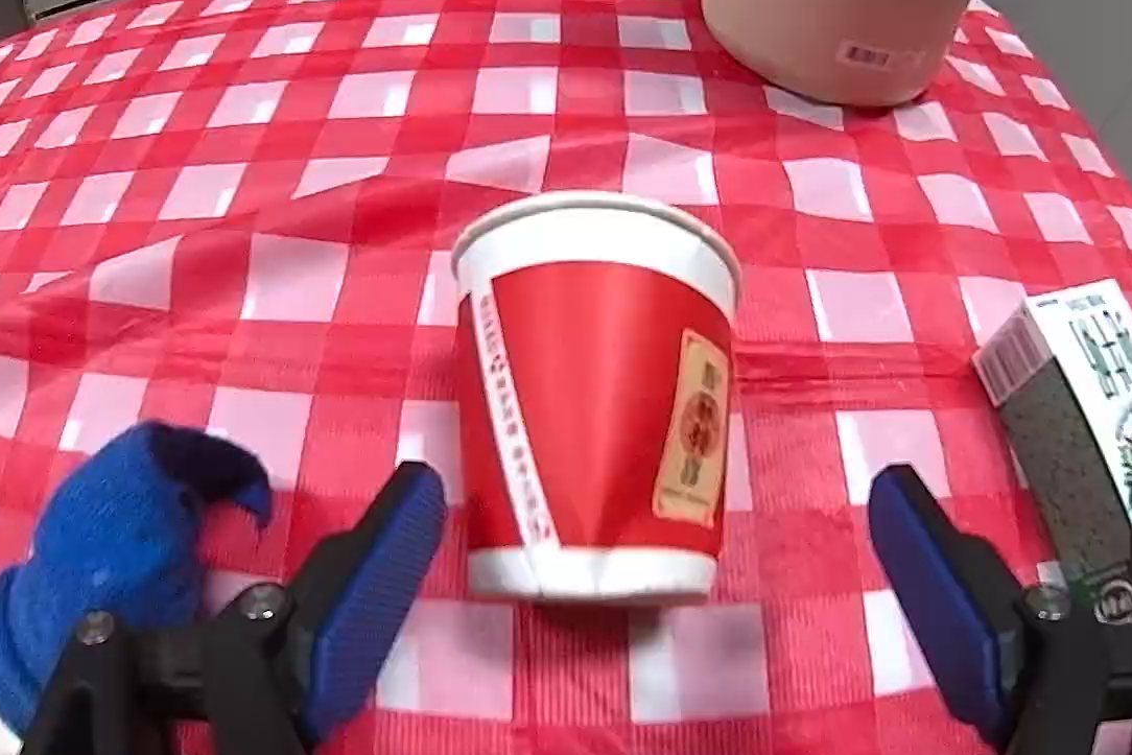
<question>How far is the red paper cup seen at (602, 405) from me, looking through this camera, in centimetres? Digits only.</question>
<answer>12.2</answer>
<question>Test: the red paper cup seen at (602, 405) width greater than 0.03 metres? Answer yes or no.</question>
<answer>Yes.</answer>
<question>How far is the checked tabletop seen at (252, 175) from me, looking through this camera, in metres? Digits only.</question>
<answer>0.218</answer>
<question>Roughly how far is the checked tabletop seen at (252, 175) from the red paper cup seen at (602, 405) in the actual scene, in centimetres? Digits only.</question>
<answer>19.2</answer>
